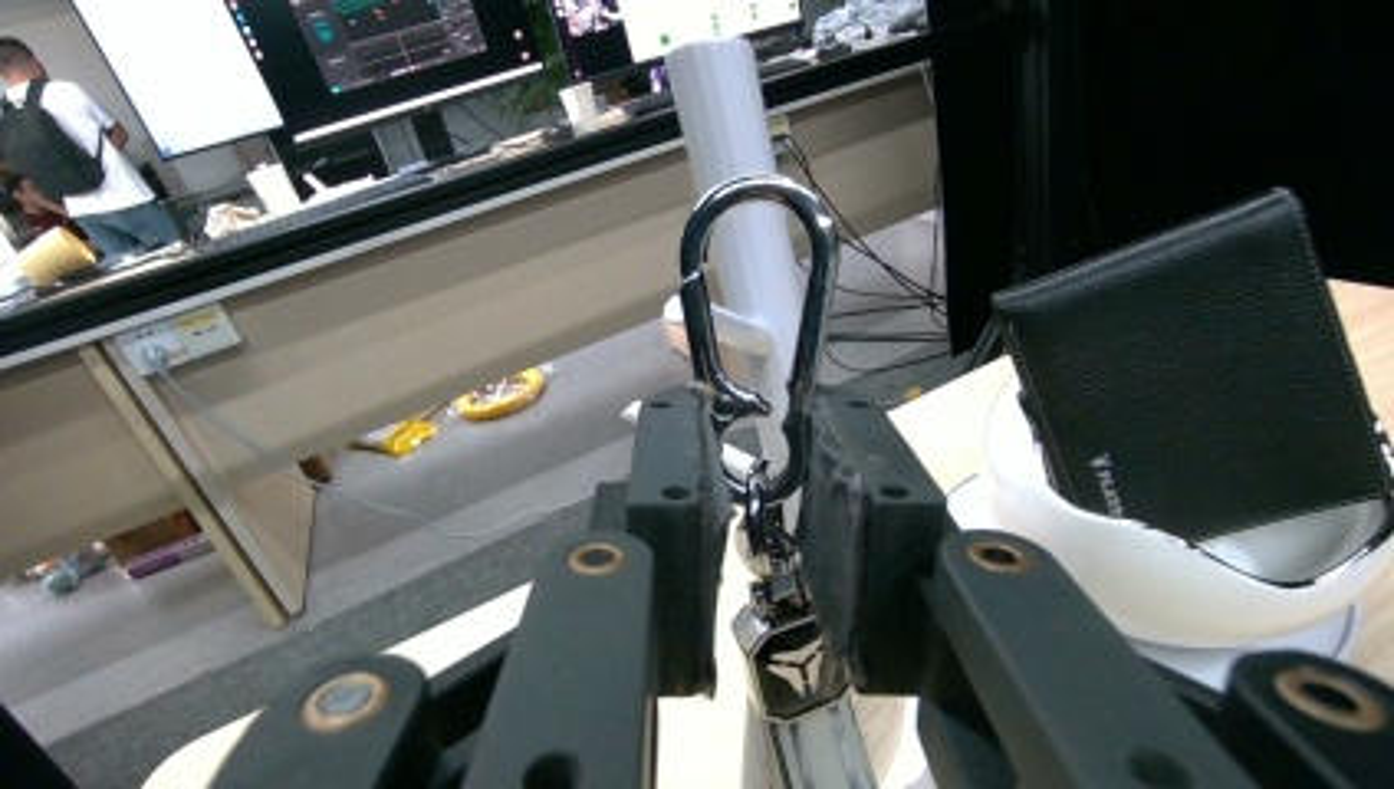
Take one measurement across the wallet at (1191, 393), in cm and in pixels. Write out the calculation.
True span ≈ 11.1 cm
Edges: (1137, 243), (1241, 527)
Apparent span = √((1241 - 1137)² + (527 - 243)²) = 302 px
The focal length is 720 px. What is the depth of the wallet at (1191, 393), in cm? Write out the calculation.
Depth = focal length · true span / apparent span = 720 · 11.1 / 302 = 26.5 cm
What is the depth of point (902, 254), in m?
2.249
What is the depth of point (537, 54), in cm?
179.9
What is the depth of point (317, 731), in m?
0.052
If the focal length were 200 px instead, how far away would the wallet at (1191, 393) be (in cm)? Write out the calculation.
Depth = focal length · true span / apparent span = 200 · 11.1 / 302 = 7.4 cm
